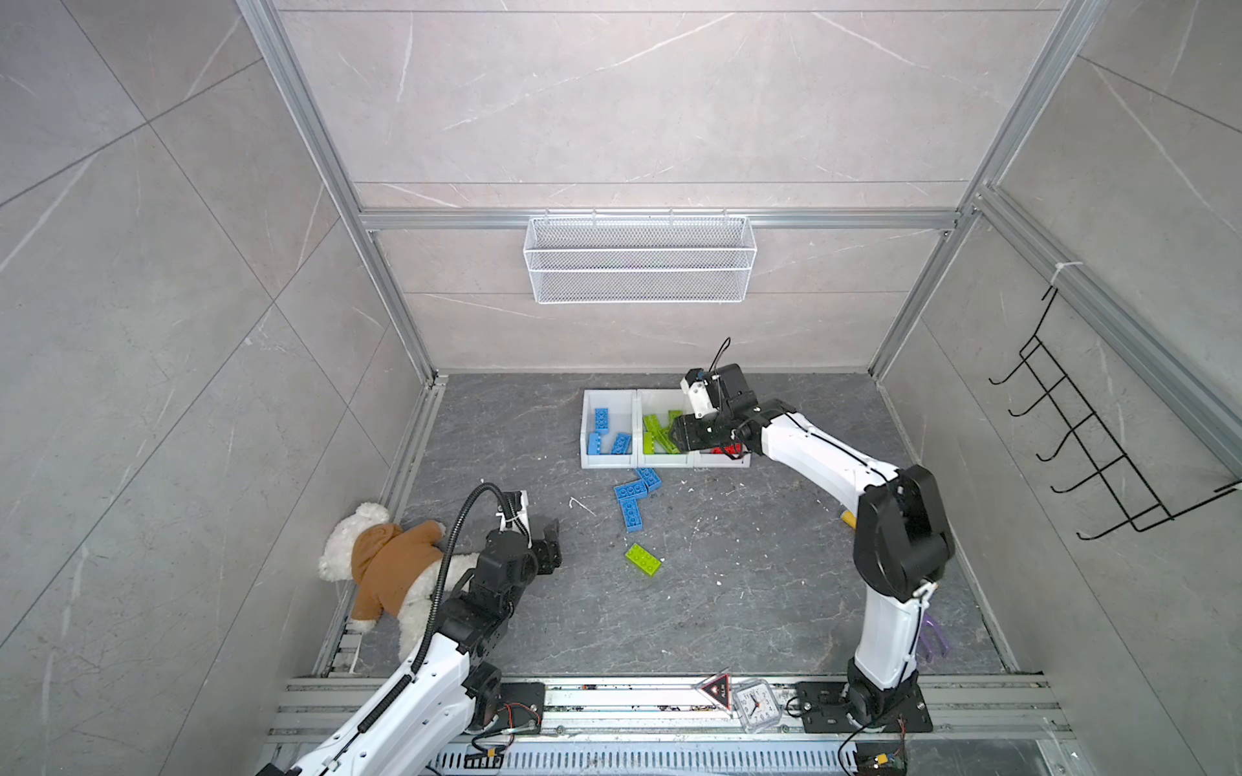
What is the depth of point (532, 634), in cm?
82.8
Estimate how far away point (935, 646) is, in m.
0.813
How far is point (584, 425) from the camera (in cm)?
102.4
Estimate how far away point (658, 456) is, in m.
1.037
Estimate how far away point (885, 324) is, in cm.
116.5
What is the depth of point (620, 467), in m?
1.035
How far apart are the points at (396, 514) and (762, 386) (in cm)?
90.6
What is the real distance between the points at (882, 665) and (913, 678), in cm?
6.9
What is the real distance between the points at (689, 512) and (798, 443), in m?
0.406
